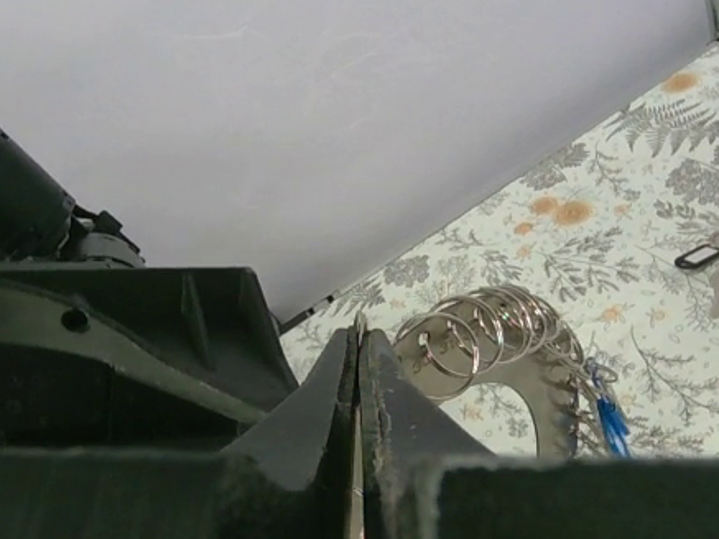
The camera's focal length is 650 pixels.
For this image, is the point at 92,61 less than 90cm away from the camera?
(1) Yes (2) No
1
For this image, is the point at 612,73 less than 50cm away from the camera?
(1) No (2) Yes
1
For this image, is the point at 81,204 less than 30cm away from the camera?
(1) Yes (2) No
2
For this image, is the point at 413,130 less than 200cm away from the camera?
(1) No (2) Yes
2
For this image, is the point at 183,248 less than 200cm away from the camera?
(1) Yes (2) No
1
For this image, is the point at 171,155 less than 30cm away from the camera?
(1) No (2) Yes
1
